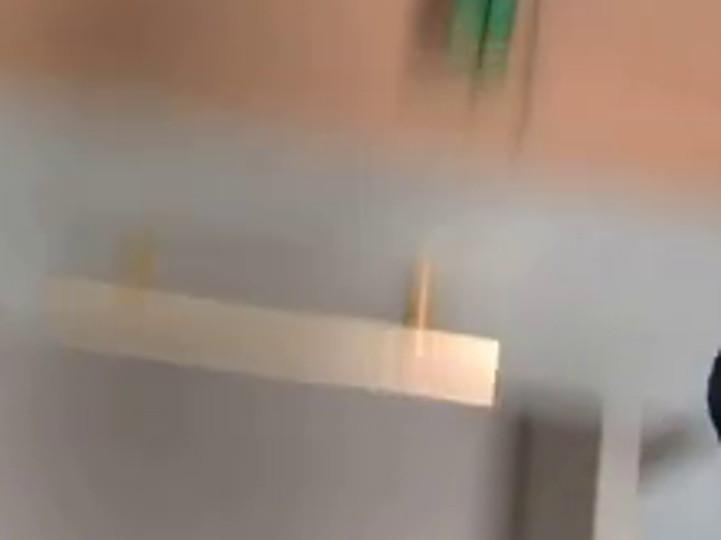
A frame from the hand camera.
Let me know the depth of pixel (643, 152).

255 mm

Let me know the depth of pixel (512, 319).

364 mm

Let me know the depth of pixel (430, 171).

250 mm

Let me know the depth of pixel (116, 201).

303 mm

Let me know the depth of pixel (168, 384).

615 mm

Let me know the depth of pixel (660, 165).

255 mm

